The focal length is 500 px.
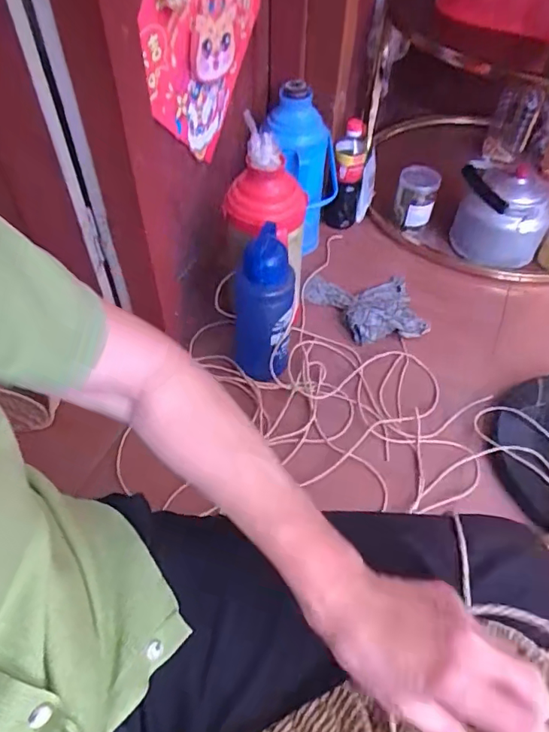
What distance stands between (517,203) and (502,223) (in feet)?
0.22

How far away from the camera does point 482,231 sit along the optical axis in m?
1.20

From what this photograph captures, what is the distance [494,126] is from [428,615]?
153.4cm

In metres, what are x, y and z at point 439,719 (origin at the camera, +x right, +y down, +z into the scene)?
(0.100, 0.213, 0.304)

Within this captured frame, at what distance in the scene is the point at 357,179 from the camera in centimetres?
121.0

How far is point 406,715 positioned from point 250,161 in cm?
77.5

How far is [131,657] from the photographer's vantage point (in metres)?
0.36

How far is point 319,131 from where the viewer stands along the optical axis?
972 millimetres

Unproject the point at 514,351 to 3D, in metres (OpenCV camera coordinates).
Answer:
(0.537, -0.033, 1.130)

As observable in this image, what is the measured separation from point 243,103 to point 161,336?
80.8 centimetres

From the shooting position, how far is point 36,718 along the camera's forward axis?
0.28 metres

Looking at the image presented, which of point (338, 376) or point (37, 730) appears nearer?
point (37, 730)

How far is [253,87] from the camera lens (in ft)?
3.23

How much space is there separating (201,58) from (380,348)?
2.020ft

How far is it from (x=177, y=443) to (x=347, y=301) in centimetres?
83.3

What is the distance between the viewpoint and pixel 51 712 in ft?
0.94

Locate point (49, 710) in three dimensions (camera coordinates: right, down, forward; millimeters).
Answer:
(-128, 195, 285)

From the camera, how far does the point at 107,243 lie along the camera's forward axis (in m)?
0.81

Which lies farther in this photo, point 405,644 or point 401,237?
point 401,237

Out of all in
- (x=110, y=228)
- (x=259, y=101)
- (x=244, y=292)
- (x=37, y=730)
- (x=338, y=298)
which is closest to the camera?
(x=37, y=730)

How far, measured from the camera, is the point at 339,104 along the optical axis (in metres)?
1.12

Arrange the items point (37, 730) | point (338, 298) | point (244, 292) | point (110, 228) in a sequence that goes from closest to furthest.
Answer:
point (37, 730), point (110, 228), point (244, 292), point (338, 298)

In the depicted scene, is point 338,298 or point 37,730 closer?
point 37,730
